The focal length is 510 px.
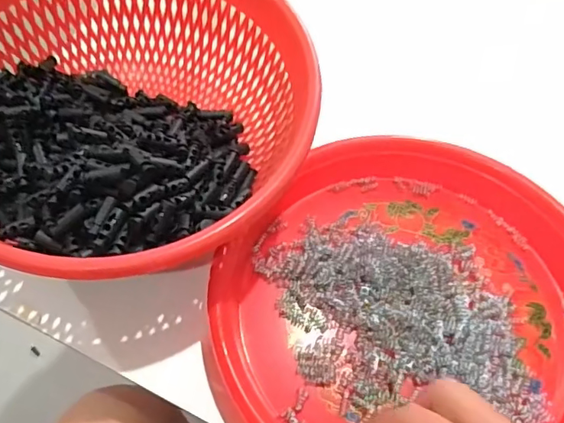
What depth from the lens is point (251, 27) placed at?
0.384 m

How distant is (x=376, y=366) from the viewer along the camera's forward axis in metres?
0.326

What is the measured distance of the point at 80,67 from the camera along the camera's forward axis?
414mm

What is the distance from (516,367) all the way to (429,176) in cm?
14.7

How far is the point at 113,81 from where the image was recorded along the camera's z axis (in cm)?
40.5

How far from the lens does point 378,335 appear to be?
13.21 inches

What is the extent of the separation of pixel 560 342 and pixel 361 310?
0.428 ft

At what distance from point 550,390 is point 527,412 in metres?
0.026

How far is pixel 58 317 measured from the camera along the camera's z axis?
1.065 ft

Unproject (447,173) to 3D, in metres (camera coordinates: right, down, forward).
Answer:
(0.119, -0.025, 0.404)

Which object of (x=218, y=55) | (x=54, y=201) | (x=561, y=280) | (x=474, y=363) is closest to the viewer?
(x=54, y=201)

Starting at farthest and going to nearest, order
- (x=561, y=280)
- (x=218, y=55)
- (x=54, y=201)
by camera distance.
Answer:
(x=218, y=55)
(x=561, y=280)
(x=54, y=201)

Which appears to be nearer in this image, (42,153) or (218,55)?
(42,153)

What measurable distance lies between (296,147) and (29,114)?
0.190 metres

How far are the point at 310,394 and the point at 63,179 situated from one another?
0.653 feet

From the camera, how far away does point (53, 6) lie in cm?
38.4

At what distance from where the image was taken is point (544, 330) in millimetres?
359

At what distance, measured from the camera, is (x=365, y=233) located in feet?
1.226

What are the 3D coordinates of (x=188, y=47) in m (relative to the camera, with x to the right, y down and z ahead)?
(-0.076, -0.128, 0.419)

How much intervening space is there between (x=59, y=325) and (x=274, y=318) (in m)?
0.146

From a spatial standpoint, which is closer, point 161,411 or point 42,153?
point 42,153

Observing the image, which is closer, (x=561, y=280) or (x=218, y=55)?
(x=561, y=280)

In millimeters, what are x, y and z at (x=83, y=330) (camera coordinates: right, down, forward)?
(-133, 80, 321)
